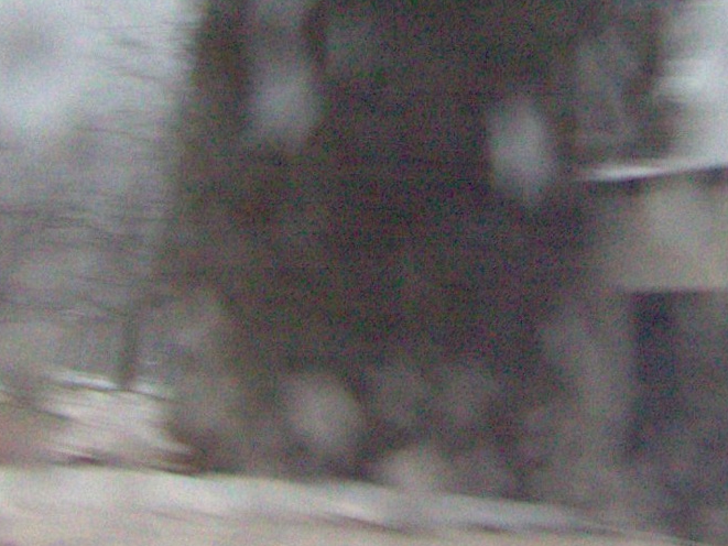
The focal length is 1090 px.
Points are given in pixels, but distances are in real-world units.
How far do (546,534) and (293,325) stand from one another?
2.64 metres

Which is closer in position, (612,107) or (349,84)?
(349,84)

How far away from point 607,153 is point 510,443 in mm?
2571

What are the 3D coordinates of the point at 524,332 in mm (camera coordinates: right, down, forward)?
(1497, 534, 9972)

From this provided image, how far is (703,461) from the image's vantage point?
9.30m

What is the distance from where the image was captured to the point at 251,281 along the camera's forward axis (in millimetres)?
8654

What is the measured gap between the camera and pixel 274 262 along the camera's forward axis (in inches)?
342

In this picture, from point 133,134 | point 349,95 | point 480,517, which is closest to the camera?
point 349,95

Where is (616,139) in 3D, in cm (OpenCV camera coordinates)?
(235, -119, 999)

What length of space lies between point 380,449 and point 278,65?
9.91 feet

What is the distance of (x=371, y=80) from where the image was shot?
8.47 meters

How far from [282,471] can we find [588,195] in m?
3.62

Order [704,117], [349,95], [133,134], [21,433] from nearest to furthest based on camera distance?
[21,433] → [349,95] → [704,117] → [133,134]

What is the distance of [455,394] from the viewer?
9102 millimetres

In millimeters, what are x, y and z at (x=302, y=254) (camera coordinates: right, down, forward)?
(-469, -131, 8604)

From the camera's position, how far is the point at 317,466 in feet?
28.0

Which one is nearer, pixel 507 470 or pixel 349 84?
pixel 349 84

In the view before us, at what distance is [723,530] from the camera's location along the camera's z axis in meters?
8.97

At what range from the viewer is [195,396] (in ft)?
29.6

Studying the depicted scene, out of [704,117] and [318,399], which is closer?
[318,399]

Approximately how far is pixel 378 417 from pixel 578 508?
8.31 ft

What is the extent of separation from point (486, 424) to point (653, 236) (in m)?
2.33

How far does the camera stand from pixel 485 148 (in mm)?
9052
